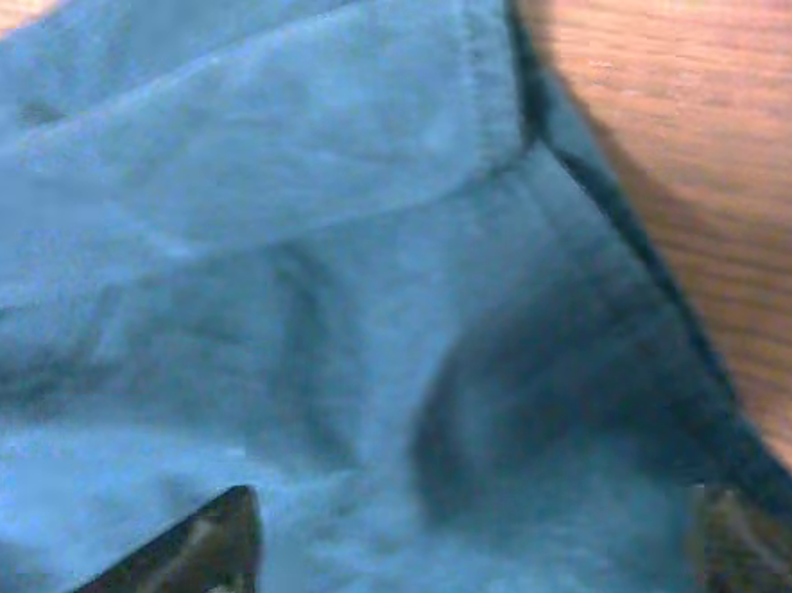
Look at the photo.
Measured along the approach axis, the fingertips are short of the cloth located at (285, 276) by 0.107 meters.
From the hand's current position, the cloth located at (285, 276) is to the left.
